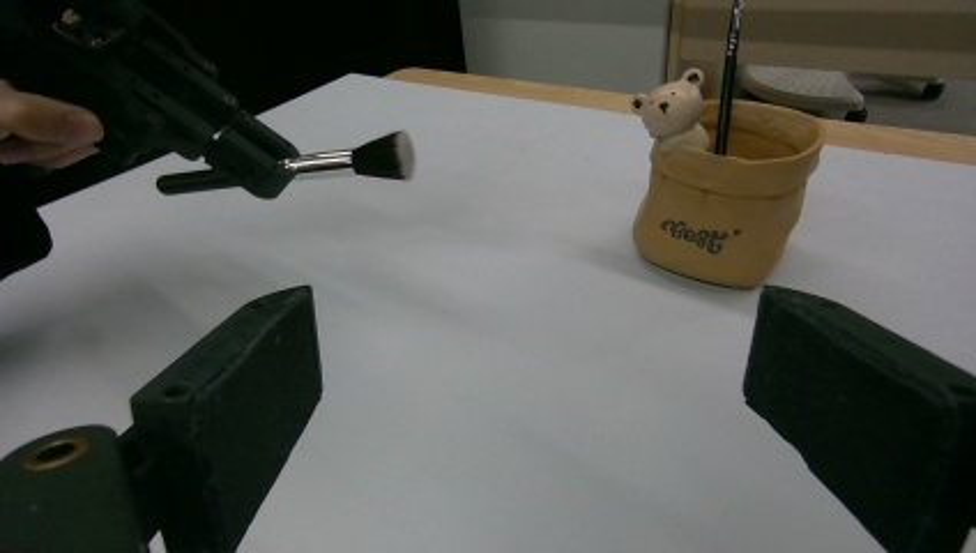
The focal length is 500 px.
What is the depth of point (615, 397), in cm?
22.5
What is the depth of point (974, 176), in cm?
31.8
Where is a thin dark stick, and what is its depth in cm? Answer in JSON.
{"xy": [723, 97], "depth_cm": 26.5}
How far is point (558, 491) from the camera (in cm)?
19.5
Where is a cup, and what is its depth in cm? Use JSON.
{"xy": [717, 220], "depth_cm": 24.4}
